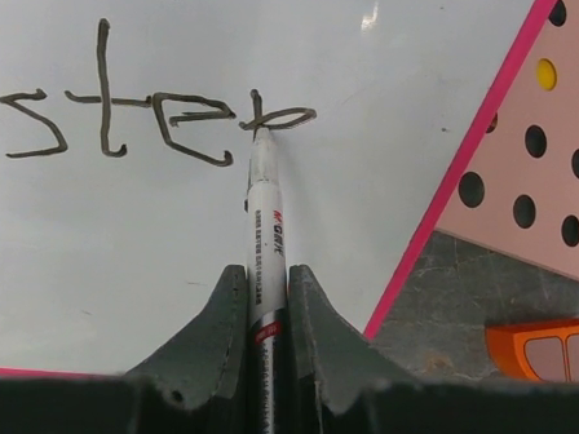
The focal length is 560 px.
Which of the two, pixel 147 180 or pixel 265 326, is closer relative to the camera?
pixel 265 326

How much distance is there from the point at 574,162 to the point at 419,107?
20.9cm

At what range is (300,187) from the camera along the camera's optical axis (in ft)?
0.672

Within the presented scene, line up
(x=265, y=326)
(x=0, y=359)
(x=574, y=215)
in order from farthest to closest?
(x=574, y=215)
(x=0, y=359)
(x=265, y=326)

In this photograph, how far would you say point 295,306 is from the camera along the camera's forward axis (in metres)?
0.106

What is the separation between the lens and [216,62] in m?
0.172

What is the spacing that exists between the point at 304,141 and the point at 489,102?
6.1 cm

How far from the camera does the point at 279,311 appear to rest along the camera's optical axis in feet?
0.342

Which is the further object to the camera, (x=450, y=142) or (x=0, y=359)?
(x=0, y=359)

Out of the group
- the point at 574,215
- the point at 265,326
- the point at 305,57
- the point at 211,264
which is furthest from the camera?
the point at 574,215

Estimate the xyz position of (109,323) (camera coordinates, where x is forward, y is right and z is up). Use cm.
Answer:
(25.5, -8.3, -4.9)

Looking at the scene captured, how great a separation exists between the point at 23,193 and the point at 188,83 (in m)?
0.078

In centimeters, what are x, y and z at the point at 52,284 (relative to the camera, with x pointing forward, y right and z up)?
(23.5, -10.1, -2.9)

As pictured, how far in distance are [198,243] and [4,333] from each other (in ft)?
0.364

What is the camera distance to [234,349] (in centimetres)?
8.6

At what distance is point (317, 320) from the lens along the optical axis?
0.098 meters

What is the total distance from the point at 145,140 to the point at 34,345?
5.35 inches

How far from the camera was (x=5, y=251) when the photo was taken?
0.221 m

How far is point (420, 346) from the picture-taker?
0.344 m

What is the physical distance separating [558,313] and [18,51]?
1.124 feet

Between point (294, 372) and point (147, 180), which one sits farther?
point (147, 180)

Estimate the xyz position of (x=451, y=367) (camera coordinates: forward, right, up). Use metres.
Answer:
(0.346, 0.100, -0.093)

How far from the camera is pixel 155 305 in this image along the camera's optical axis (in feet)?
0.813
